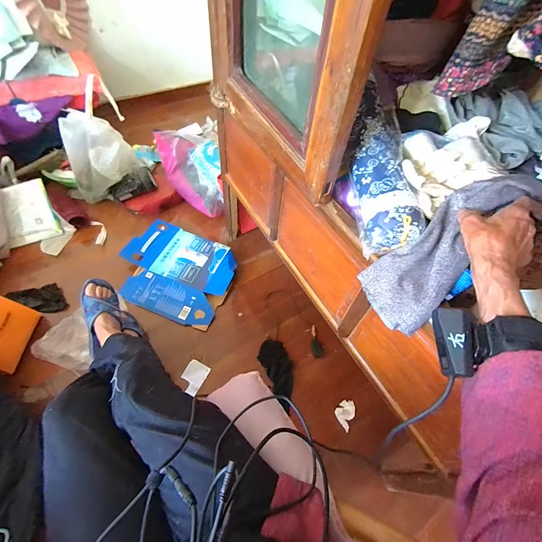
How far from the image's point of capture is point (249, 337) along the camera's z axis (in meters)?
0.97

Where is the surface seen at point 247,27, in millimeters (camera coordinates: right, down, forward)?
(-46, -482, 568)

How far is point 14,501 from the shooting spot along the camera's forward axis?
621 millimetres

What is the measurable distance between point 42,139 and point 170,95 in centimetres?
83.0

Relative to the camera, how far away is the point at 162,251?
1114 millimetres

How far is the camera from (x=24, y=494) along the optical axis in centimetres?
63.5

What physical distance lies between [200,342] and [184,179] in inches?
28.84

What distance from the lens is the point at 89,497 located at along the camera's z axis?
42.2cm

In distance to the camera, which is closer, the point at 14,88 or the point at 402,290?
the point at 402,290

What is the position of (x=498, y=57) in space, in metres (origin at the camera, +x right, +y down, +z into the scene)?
(0.324, -0.304, 0.409)

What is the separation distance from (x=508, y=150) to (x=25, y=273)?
1458mm

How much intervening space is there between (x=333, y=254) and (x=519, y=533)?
1.439 ft

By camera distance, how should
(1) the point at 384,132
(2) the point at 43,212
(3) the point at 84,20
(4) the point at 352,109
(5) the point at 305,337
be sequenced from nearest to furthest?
(4) the point at 352,109
(1) the point at 384,132
(5) the point at 305,337
(2) the point at 43,212
(3) the point at 84,20

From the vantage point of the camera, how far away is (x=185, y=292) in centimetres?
103.8

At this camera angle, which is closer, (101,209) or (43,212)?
(43,212)

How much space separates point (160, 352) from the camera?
3.094 ft

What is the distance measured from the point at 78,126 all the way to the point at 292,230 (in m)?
0.95

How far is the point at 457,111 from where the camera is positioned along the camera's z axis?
547 mm

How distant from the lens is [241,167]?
0.82 m

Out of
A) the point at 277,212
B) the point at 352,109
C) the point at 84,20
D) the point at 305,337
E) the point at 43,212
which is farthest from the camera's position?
the point at 84,20

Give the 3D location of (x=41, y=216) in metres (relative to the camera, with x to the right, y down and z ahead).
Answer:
(-0.884, -0.210, 1.107)

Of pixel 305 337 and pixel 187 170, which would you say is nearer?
pixel 305 337

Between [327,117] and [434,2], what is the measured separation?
433 millimetres
